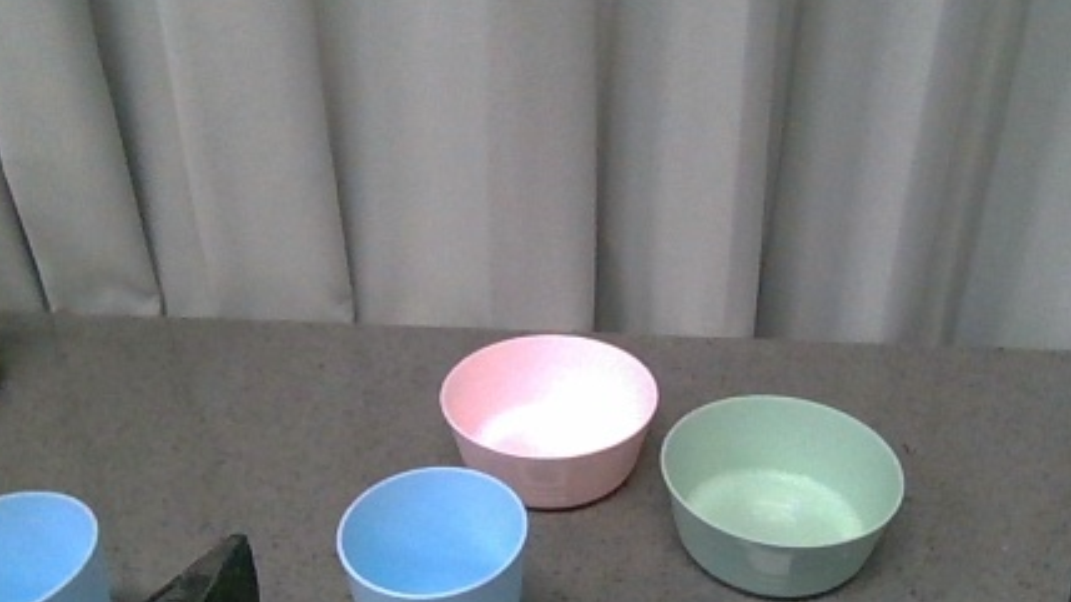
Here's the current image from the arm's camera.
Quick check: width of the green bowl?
0.116 metres
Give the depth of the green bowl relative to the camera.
0.547 metres
